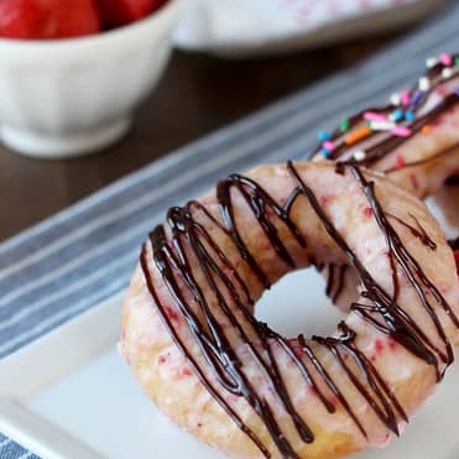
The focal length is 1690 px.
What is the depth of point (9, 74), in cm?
54.3
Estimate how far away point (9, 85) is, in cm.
54.8
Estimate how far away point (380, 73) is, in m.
0.609
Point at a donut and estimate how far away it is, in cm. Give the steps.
Position in the image: (269, 365)
Edges: (123, 353), (454, 276)
Span in the image = √((454 − 123)² + (353 − 276)²) = 340 px
True span ≈ 8.3 cm
Depth = focal length × true span / span in the image = 1690 × 8.3 / 340 = 41.3 cm
